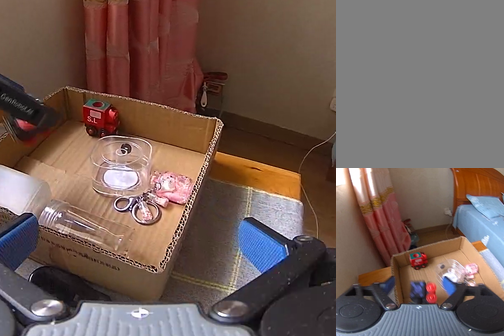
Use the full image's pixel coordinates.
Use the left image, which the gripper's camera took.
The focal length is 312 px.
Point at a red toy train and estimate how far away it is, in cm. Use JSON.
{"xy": [100, 119], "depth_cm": 44.8}
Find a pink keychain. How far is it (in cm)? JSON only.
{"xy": [169, 188], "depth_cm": 35.8}
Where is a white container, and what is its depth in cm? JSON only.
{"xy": [9, 188], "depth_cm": 32.6}
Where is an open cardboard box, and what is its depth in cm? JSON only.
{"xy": [180, 236], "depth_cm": 26.3}
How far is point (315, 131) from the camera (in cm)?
129.8
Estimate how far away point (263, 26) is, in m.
1.138
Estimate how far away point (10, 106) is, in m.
0.218
